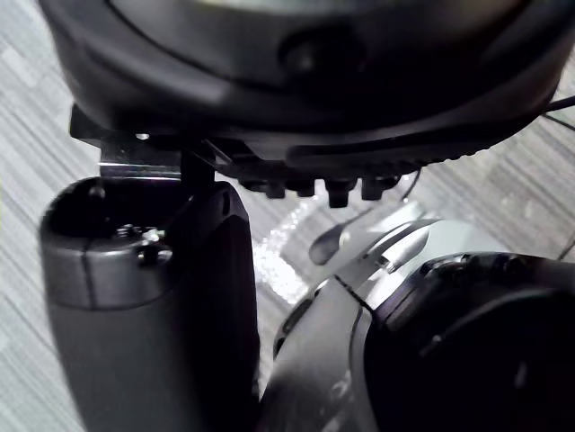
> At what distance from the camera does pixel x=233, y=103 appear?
Approx. 5.4 cm.
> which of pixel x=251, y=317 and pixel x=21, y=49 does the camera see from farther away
Pixel x=21, y=49.
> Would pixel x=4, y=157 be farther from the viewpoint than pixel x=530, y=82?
Yes.
